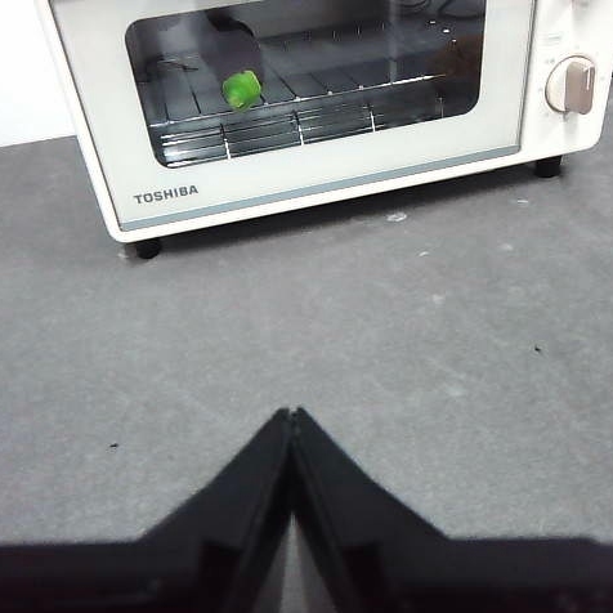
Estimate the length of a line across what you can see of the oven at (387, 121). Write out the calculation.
Actual span ≈ 35.8 cm
Edges: (75, 121), (602, 121)
Span in the image = 602 - 75 = 527 px
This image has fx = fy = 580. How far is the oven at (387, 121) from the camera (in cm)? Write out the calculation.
Distance from the camera = focal length · actual span / span in the image = 580 · 35.8 / 527 = 39.4 cm
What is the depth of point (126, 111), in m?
0.354
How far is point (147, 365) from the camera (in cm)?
32.9
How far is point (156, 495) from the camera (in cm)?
25.6
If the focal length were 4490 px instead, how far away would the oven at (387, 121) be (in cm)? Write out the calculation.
Distance from the camera = focal length · actual span / span in the image = 4490 · 35.8 / 527 = 305.0 cm
